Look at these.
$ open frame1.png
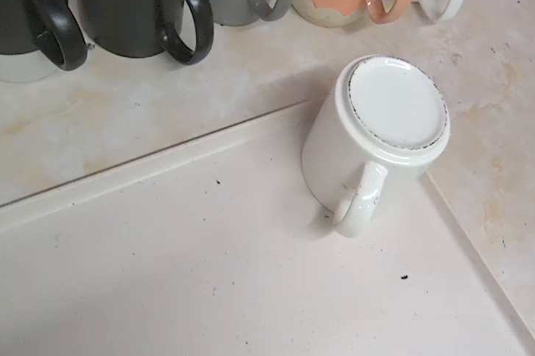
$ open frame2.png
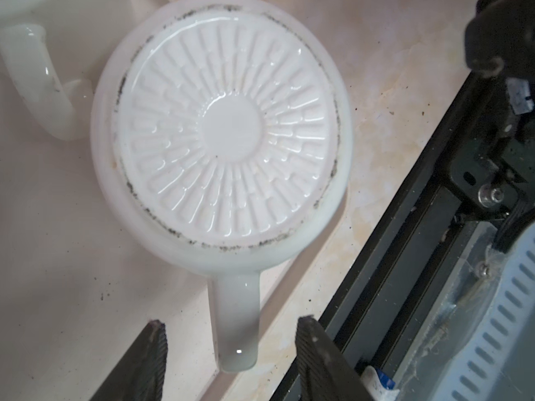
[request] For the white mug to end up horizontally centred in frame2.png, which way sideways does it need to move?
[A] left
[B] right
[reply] B
